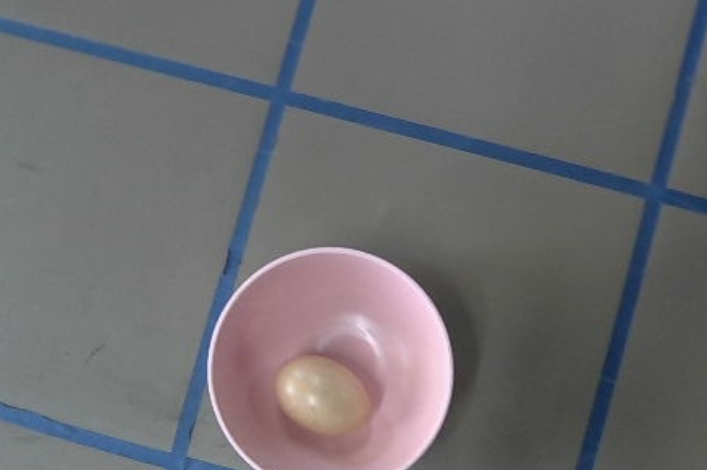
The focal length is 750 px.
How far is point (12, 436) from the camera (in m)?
0.478
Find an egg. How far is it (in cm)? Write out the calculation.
Position in the image: (321, 393)
Endpoints: (277, 373), (367, 418)
Apparent size = sqrt((367 - 277)^2 + (418 - 373)^2) = 101 px
Actual size ≈ 5.8 cm
Depth = focal length * actual size / apparent size = 750 * 5.8 / 101 = 43.1 cm
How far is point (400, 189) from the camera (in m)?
0.470
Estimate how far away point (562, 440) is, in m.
0.455
